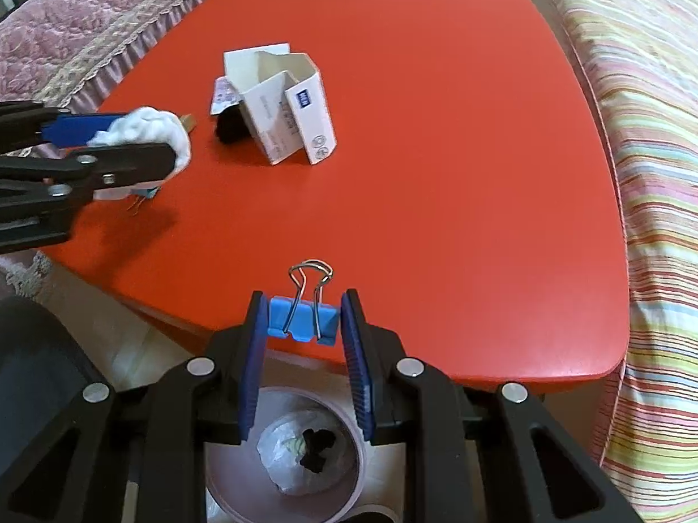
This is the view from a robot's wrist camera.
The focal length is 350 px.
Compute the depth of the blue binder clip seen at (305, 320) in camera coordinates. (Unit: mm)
123
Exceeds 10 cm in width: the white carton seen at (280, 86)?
no
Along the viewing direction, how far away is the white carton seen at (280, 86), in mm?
206
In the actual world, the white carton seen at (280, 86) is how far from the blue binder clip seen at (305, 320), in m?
0.146
